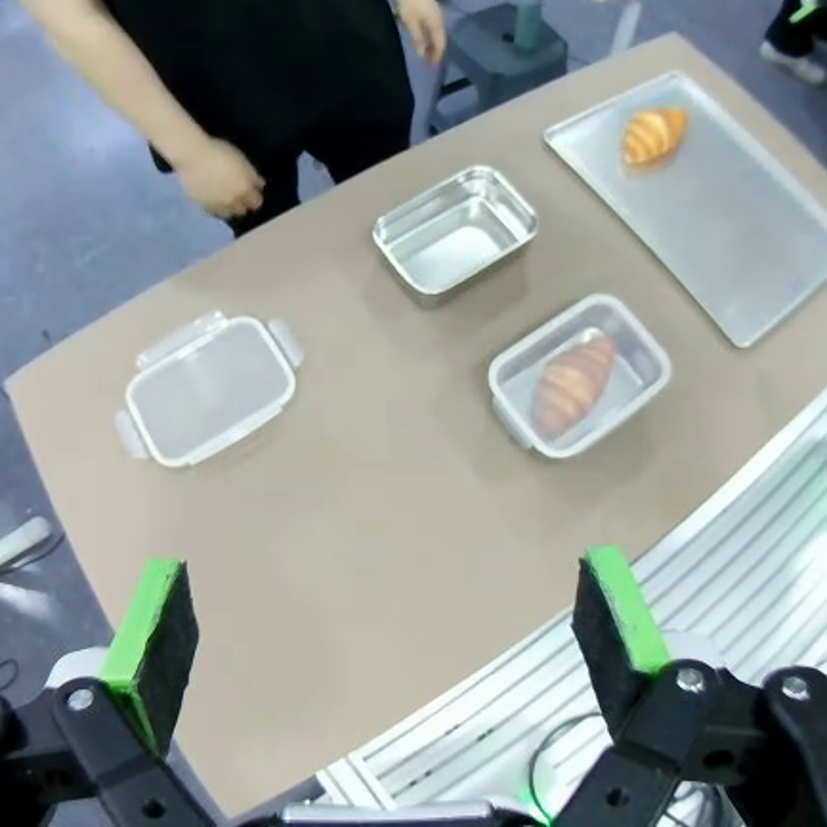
A tally swapped the sizes of the two items. Which item, the tray at pixel (740, 233) or the croissant at pixel (656, 130), did it record as the large one? -> the croissant
Is a rightward move in the image the correct choice for getting from the plastic lid at pixel (214, 382) to the bread at pixel (573, 379)? -> yes
Which way does the croissant at pixel (656, 130) slide in the picture if it's pulled away from the plastic lid at pixel (214, 382), left or right? -> right
Laying a cloth over one half of the frame, left or right, which half leaves the bread at pixel (573, 379) covered? -> right
Taking image rows numbered from the bottom, is the row of the croissant at pixel (656, 130) minus the row of the bread at pixel (573, 379) negative or positive? -> positive
